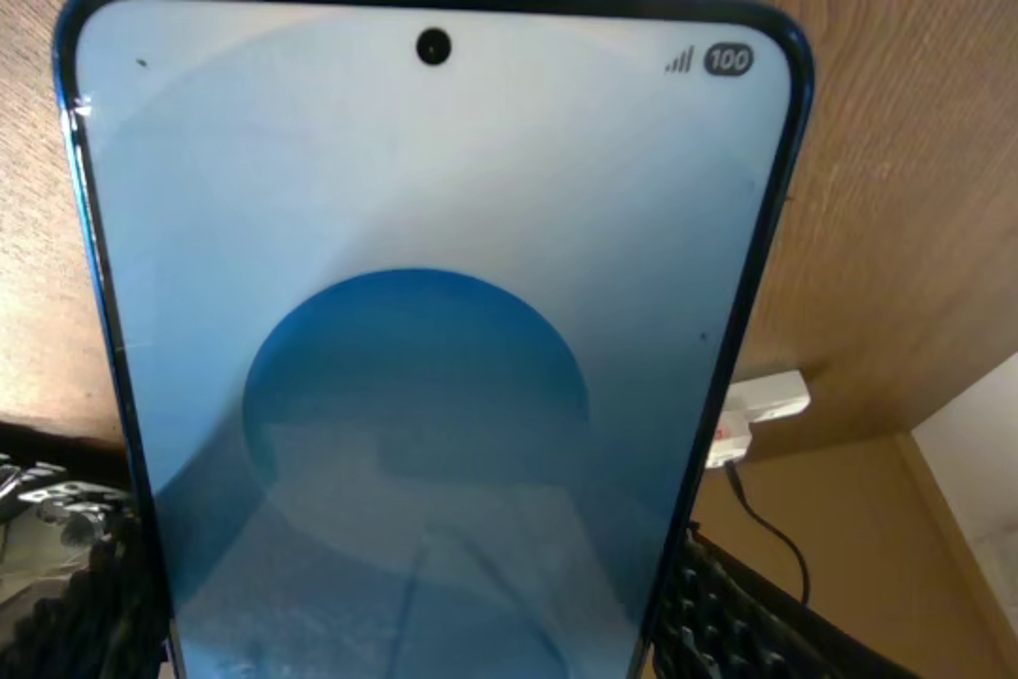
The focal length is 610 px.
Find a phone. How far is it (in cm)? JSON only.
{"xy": [432, 198], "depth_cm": 6.7}
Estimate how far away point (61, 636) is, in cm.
6.5
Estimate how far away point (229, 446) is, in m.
0.079
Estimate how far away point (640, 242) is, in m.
0.069
